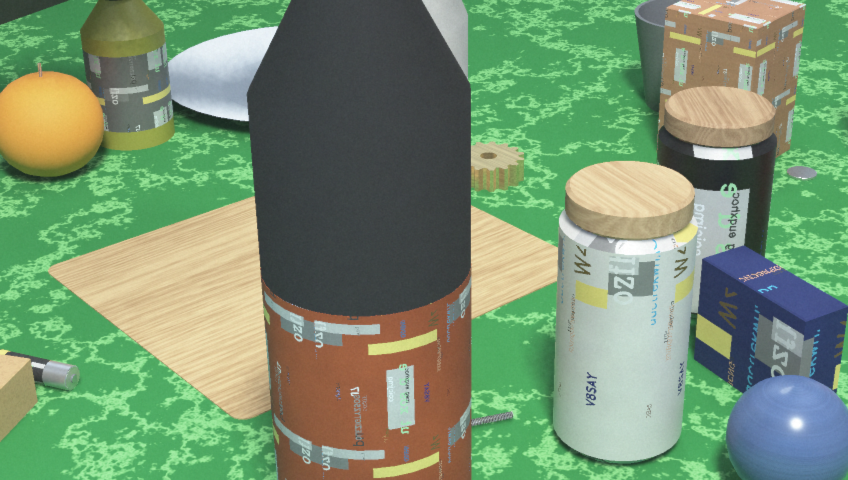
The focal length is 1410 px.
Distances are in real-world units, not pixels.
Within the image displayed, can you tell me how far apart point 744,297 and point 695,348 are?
0.200 feet

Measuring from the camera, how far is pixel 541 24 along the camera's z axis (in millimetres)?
1341

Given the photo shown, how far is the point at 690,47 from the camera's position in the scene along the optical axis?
1013 mm

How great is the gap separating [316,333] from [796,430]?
242 mm

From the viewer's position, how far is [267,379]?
2.606 ft

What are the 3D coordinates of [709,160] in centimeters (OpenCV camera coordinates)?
(16.1, -4.5, 79.4)

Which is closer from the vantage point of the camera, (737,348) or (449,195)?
(449,195)

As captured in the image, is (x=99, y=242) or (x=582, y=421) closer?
(x=582, y=421)

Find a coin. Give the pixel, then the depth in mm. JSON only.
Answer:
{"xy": [801, 173], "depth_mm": 1026}

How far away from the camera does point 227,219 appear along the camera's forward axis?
3.205 ft

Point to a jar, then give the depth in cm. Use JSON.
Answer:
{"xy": [623, 310], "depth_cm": 67.2}

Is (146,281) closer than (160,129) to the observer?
Yes

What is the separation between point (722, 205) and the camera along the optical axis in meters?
0.805

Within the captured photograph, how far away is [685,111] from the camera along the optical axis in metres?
0.805

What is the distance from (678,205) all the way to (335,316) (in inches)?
7.62

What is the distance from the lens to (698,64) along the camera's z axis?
1014 mm

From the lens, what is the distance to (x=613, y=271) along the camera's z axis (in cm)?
66.4

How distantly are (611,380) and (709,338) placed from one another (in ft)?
0.391

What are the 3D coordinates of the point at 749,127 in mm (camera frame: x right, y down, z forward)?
(182, -63, 788)
